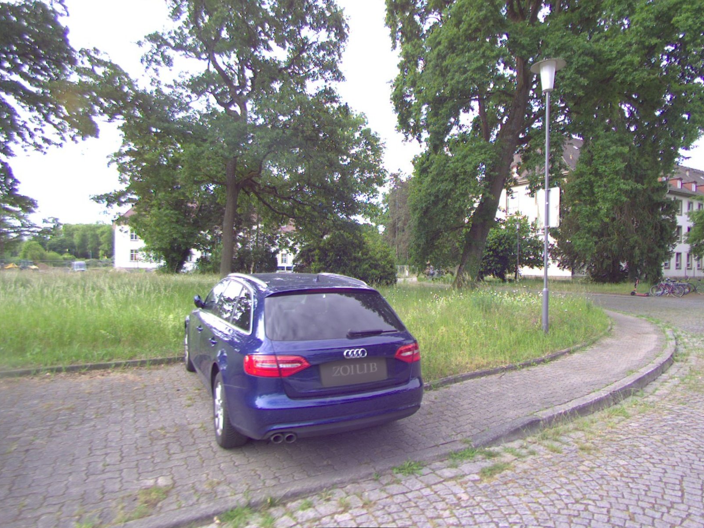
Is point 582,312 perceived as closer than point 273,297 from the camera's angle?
No

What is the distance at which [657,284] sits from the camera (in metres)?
27.3

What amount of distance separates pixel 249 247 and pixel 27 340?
39.2 meters

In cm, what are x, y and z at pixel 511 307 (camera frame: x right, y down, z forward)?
(363, 94, 973)

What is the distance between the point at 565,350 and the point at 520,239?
34.6 meters

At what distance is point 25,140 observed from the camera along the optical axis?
88.2ft

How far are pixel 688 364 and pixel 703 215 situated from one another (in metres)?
47.6

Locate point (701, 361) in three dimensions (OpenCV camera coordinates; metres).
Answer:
(6.04, 1.61, 7.29)

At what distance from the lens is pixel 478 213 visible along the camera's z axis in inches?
847

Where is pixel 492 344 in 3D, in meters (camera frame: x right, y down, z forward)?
(2.34, 1.28, 7.14)

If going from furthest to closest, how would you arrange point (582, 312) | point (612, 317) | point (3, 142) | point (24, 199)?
point (24, 199), point (3, 142), point (612, 317), point (582, 312)

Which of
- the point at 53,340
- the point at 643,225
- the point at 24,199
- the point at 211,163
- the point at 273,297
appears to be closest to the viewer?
the point at 273,297

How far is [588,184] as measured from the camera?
16857mm

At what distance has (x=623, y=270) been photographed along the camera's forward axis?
39.2 metres

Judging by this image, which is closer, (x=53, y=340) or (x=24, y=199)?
(x=53, y=340)

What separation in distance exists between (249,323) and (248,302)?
0.78 feet

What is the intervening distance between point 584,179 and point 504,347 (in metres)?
12.6

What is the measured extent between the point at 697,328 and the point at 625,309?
5872 mm

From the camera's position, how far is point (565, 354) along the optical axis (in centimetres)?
731

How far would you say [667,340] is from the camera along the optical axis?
29.1 feet

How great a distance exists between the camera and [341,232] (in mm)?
26281

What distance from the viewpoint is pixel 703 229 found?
3937cm

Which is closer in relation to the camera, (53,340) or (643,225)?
(53,340)
